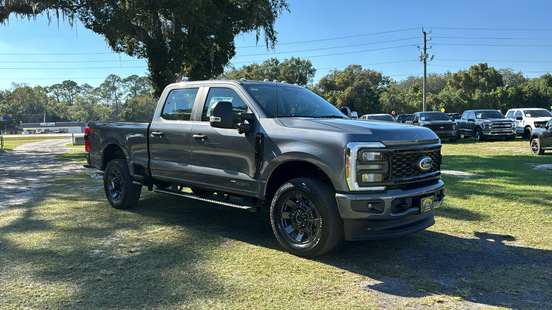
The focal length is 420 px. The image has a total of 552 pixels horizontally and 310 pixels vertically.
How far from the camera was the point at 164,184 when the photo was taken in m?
6.78

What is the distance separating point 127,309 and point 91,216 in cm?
373

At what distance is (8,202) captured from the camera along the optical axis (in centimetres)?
803

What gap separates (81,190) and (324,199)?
6851 mm

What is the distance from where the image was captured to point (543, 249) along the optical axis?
4.75 m

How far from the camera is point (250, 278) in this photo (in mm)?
4012

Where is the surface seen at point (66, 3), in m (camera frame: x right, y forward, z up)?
(-7.68, 15.36, 5.58)

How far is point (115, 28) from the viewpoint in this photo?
1585cm

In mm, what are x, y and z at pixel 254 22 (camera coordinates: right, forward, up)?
(-955, 18844, 5957)

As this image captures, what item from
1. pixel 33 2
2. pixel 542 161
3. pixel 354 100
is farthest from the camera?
pixel 354 100

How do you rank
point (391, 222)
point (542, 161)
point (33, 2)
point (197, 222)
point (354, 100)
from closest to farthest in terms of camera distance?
1. point (391, 222)
2. point (197, 222)
3. point (542, 161)
4. point (33, 2)
5. point (354, 100)

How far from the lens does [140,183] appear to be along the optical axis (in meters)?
6.71

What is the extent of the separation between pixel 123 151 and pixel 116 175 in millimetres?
510

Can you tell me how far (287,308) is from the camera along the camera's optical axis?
3.40 meters

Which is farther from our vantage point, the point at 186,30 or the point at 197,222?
the point at 186,30

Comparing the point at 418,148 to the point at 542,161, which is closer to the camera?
the point at 418,148

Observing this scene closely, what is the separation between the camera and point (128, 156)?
22.4ft

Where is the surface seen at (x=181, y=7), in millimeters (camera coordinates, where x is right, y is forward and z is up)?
(-3366, 14984, 5293)

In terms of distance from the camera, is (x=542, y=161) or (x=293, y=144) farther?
(x=542, y=161)

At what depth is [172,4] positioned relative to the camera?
49.4 feet

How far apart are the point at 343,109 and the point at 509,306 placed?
392cm

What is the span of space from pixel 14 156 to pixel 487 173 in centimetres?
2143

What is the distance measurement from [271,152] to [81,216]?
12.2 feet
